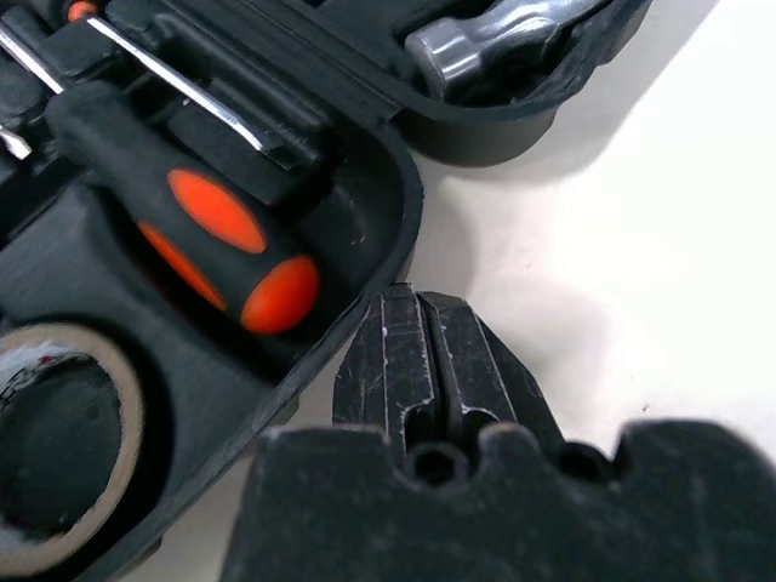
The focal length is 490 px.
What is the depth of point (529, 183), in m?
0.140
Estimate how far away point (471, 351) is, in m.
0.076
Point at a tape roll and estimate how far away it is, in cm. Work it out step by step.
Location: (33, 352)
Opposite edges: (72, 325), (72, 554)
Apparent span = 554 − 325 = 229 px
Real span ≈ 5.2 cm
Distance from the camera = focal length × real span / apparent span = 490 × 5.2 / 229 = 11.1 cm
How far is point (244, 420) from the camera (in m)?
0.110
